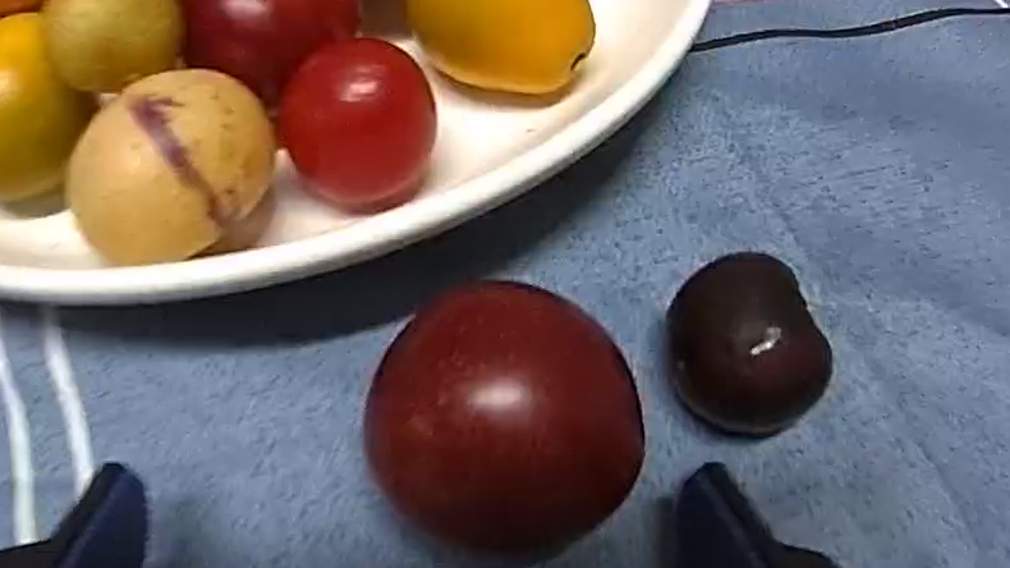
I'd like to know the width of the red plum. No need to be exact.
4cm.

